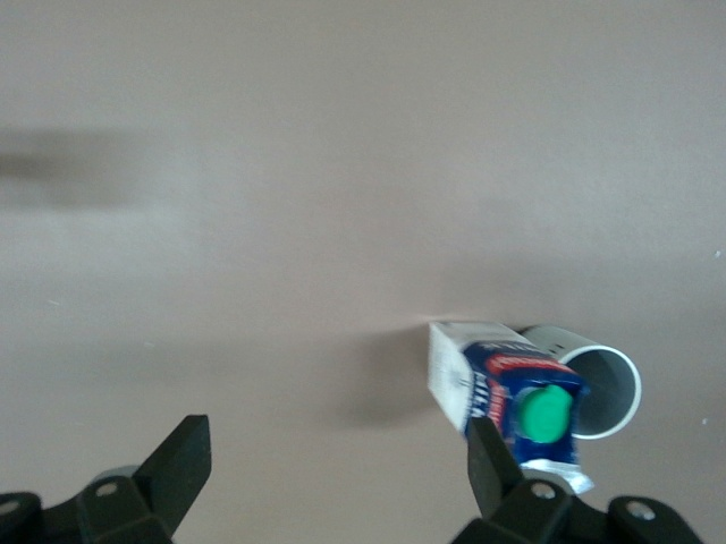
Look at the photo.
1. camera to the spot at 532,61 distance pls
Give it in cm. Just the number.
43.5
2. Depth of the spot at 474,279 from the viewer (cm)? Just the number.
45.4
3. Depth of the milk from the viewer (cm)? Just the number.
27.0
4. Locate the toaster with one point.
can't see any toaster
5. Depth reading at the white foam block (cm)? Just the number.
not in the image
